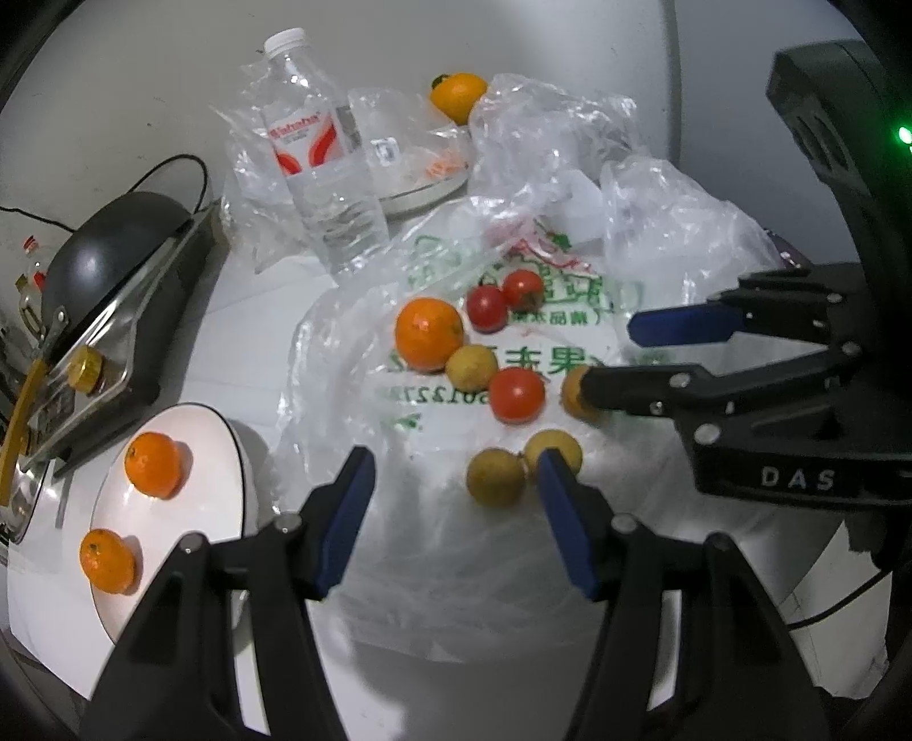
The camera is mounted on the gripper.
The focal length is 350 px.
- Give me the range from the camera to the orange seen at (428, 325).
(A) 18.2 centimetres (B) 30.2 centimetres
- A
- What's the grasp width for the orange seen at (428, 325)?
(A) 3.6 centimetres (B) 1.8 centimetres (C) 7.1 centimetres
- A
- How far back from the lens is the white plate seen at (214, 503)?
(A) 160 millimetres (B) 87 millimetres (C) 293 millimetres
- A
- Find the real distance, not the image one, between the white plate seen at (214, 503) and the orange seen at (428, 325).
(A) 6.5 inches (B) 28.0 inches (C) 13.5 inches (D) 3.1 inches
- A
